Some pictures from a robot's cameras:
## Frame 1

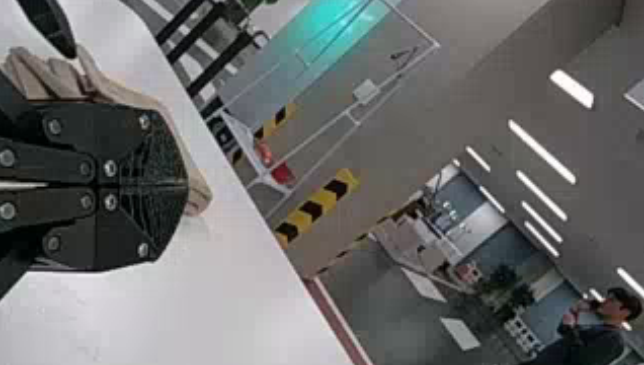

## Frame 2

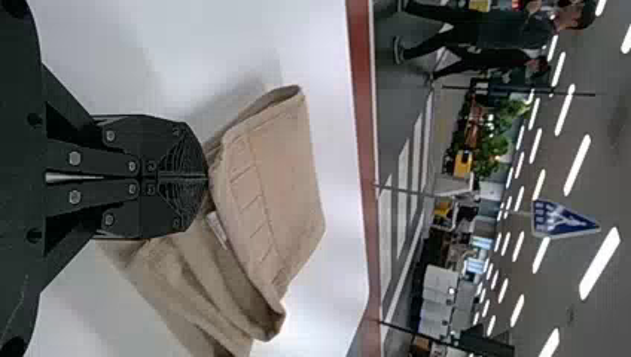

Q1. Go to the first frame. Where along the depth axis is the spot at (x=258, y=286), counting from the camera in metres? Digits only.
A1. 0.57

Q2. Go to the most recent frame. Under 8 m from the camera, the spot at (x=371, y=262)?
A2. Yep

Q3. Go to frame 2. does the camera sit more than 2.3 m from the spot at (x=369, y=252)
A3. Yep

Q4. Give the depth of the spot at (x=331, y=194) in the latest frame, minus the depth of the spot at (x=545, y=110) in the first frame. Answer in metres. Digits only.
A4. -4.52

